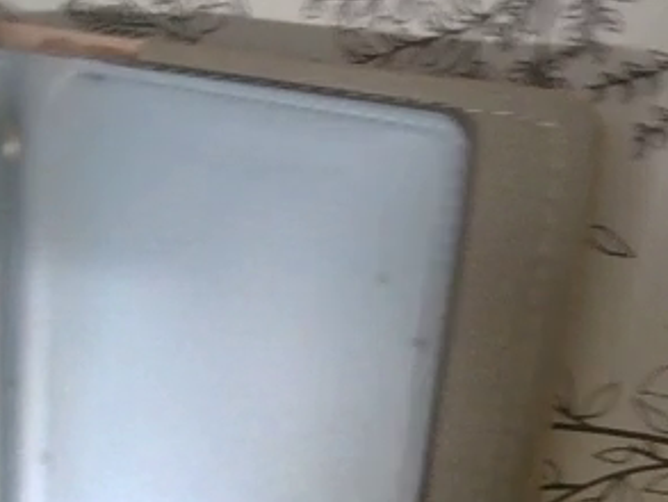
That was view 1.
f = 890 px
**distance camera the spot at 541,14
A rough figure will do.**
0.10 metres

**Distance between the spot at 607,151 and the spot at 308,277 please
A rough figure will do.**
0.04 metres

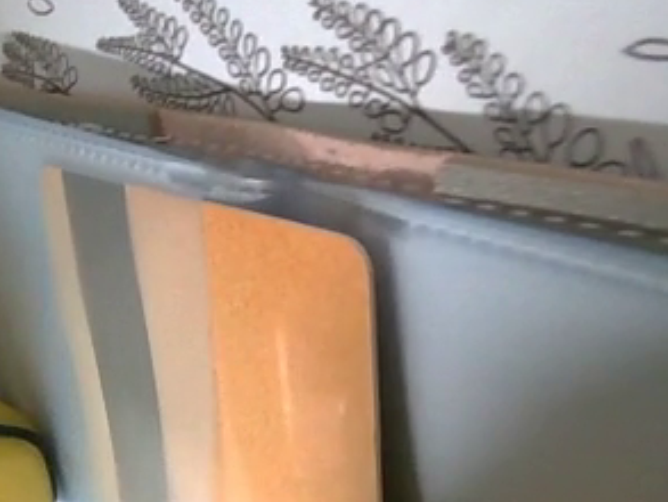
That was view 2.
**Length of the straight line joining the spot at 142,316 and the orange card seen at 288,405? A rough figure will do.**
0.03 metres

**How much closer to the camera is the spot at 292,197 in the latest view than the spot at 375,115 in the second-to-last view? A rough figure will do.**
0.02 metres

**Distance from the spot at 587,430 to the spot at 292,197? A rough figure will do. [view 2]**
0.03 metres

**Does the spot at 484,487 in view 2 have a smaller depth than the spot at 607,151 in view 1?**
yes

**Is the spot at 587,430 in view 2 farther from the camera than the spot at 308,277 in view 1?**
no

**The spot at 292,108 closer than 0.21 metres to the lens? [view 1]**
yes

